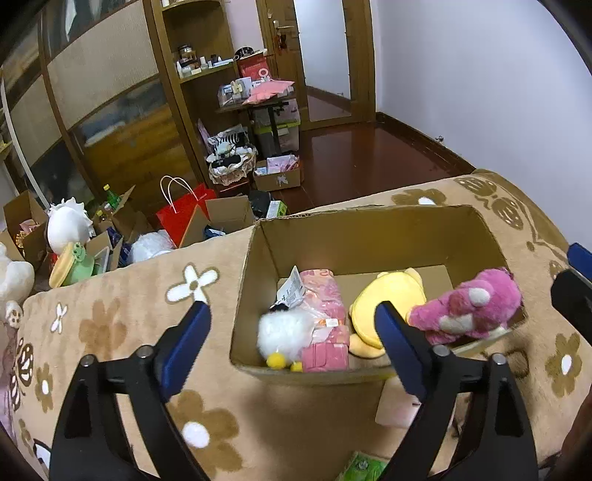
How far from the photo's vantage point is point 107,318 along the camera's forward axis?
11.11 inches

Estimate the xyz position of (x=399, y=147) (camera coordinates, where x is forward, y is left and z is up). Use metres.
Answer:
(1.482, -0.804, 0.708)

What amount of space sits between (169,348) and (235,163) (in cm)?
111.4

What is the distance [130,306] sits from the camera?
0.30 m

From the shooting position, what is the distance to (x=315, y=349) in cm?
19.3

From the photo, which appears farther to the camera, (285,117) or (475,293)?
(285,117)

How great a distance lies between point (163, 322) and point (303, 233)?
9.32 inches

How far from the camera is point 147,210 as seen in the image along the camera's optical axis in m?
1.21

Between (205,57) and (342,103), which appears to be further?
(342,103)

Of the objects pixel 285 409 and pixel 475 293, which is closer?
pixel 475 293

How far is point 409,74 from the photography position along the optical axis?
119.4 cm

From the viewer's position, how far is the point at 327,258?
261mm

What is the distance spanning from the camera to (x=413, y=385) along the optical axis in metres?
0.06

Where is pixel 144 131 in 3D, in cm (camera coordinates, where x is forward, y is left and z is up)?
(93.9, 80.6, 59.8)

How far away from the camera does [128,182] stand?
3.545 ft

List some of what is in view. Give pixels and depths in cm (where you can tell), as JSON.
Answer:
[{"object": "pink wrapped pack", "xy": [329, 319], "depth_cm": 21.6}, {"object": "magenta plush bear", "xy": [470, 303], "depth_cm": 13.1}, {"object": "open cardboard box", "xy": [370, 229], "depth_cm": 22.7}, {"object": "white plush", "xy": [69, 226]}, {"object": "yellow plush", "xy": [367, 303], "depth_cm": 21.6}, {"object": "red paper bag", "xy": [185, 211], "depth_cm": 71.7}]

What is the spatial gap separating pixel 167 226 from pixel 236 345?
712 millimetres

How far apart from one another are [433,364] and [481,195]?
462 millimetres
